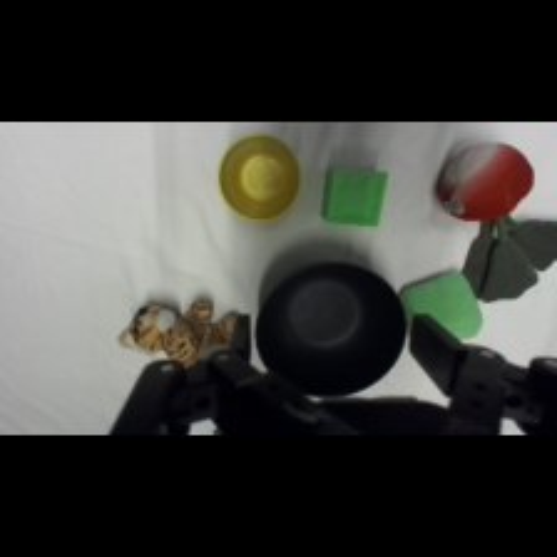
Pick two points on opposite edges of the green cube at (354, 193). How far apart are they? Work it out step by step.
True size: about 5.5 cm
Opposite edges: (351, 224), (357, 170)
Size in pixels = sqrt((357 - 351)^2 + (224 - 170)^2) = 54 px
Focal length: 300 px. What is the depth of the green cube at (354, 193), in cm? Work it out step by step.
Distance = focal length * true size / size in pixels = 300 * 5.5 / 54 = 30.6 cm
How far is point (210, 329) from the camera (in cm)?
40.1
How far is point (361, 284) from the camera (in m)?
0.37
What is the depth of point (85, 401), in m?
0.47
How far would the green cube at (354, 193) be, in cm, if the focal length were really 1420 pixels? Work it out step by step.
Distance = focal length * true size / size in pixels = 1420 * 5.5 / 54 = 144.6 cm
